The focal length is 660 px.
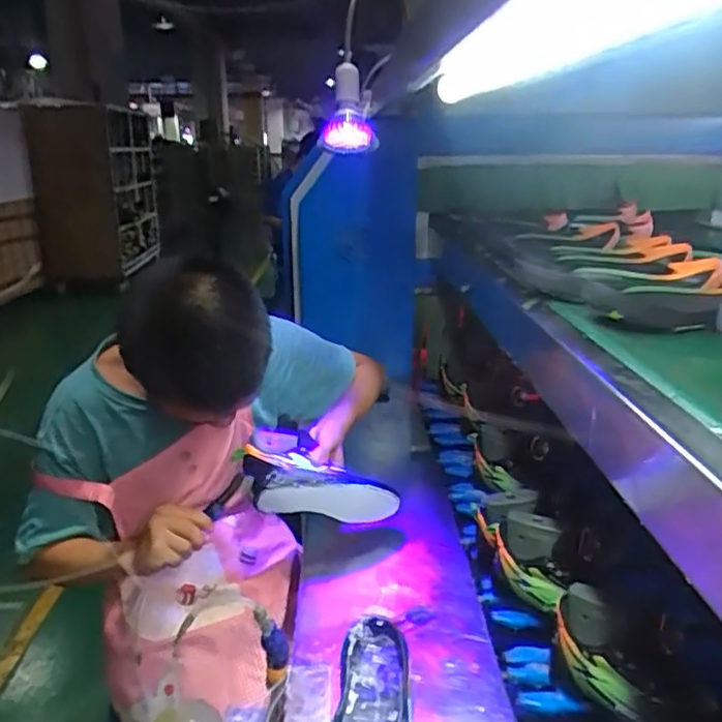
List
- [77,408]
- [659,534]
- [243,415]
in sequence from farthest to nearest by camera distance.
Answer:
[243,415] > [77,408] > [659,534]

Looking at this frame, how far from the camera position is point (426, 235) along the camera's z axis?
1.65 meters

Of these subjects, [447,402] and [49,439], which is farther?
[447,402]

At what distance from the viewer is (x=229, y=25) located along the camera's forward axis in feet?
4.17

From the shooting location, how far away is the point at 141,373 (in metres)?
0.81

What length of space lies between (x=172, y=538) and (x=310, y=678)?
262mm

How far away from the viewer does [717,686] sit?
0.67 m

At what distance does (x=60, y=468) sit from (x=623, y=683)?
78.8 centimetres

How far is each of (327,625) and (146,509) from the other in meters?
0.34

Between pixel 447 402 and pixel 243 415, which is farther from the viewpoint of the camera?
pixel 447 402

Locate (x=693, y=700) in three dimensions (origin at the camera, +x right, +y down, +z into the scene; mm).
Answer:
(346, 354, 687)

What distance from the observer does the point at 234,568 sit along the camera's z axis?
105.2 cm

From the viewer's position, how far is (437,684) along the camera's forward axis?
752mm

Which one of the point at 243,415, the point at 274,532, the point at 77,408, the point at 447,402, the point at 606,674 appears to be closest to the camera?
the point at 606,674

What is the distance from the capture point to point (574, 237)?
54.03 inches

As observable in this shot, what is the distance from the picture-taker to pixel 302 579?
0.92 m

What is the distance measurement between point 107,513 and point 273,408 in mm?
314

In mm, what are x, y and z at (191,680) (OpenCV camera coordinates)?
(-247, 465, 961)

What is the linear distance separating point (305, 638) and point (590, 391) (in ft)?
1.57

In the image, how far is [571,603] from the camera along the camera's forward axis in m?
0.76

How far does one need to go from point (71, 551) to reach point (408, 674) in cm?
53.3

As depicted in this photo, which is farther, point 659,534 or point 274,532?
point 274,532

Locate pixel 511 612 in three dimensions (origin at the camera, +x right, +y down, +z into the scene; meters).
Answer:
(0.210, 0.352, 0.920)
